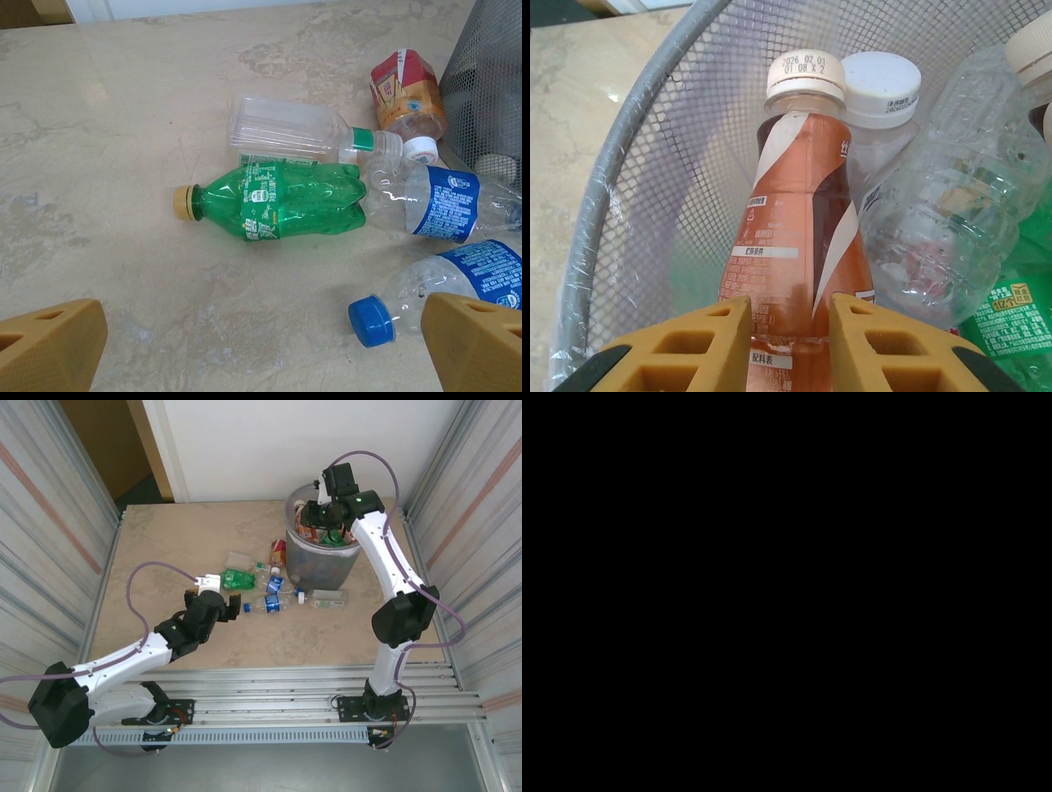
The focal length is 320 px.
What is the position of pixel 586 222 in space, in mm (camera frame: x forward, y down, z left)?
(103, 9, 66)

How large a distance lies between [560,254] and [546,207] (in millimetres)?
89

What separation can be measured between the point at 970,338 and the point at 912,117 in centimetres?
11.1

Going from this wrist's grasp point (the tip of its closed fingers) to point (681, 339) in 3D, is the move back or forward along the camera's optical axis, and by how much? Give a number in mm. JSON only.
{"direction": "back", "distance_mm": 22}

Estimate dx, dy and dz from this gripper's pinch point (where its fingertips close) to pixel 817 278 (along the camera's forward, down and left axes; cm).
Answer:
(0.5, -0.8, -0.8)

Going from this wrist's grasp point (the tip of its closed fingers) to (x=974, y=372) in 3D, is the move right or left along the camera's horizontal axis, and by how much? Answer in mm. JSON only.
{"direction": "right", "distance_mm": 31}

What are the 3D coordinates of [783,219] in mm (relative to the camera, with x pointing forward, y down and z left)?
(107, 8, 2)

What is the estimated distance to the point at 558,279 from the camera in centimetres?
47.9

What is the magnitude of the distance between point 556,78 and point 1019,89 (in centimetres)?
69.9

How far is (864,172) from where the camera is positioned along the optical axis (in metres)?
0.149

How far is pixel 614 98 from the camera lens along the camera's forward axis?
0.517m

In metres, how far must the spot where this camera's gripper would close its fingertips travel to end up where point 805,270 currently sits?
0.013

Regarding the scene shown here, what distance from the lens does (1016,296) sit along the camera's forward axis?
0.480ft

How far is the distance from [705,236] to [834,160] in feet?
0.232

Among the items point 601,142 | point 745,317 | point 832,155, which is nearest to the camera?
point 745,317

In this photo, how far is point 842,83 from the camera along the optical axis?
0.408 feet

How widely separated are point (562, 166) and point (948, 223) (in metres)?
0.594

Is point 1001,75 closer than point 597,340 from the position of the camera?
No

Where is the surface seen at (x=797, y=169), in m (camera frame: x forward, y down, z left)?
(0.112, -0.008, -0.003)

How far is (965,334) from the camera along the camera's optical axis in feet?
0.519

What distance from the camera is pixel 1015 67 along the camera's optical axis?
125 mm

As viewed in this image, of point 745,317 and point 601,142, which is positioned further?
point 601,142

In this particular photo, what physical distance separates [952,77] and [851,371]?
0.465 feet

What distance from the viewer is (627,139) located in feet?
0.353

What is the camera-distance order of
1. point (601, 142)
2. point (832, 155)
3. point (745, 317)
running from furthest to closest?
point (601, 142)
point (832, 155)
point (745, 317)

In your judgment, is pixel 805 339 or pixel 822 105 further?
pixel 822 105

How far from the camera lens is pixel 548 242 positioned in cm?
50.1
